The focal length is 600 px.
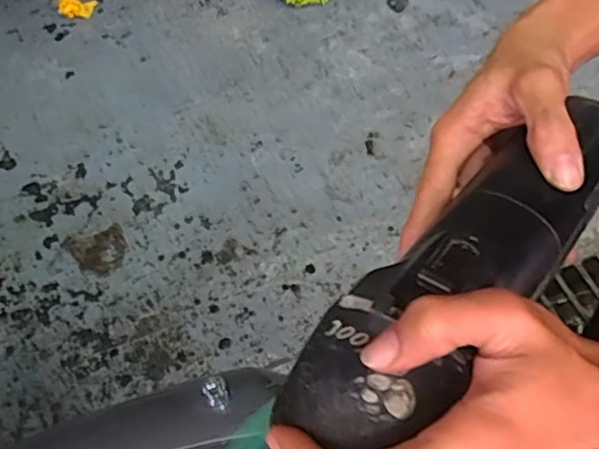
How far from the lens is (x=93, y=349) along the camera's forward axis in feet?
3.720

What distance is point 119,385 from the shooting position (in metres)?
1.101

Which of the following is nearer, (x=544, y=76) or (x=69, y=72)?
(x=544, y=76)

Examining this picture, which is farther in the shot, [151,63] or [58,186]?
[151,63]

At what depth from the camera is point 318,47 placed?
1517 millimetres

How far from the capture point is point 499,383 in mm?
227

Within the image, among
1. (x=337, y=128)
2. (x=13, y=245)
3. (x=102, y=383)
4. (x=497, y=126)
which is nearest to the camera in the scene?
(x=497, y=126)

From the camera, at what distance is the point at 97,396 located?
3.569 feet

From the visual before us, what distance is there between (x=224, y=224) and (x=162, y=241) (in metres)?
0.136

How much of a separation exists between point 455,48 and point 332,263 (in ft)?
2.251

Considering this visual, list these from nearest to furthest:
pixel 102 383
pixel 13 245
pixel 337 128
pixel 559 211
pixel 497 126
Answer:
pixel 559 211
pixel 497 126
pixel 102 383
pixel 13 245
pixel 337 128

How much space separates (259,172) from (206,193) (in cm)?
13.0

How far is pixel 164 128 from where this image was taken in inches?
54.34

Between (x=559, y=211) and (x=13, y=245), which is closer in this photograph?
(x=559, y=211)

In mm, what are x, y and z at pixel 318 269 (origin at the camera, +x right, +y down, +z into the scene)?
(37, 93, 1231)

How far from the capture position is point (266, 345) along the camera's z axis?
1156 mm

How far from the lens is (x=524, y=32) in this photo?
372 millimetres

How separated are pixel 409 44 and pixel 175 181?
2.266 ft

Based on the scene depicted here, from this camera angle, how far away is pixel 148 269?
1221 millimetres

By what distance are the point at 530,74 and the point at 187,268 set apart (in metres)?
0.970

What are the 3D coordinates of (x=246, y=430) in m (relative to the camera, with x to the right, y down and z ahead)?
(-0.046, 0.176, 0.512)

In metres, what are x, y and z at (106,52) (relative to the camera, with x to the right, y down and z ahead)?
(-0.490, -0.437, 1.474)

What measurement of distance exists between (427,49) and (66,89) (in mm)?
906
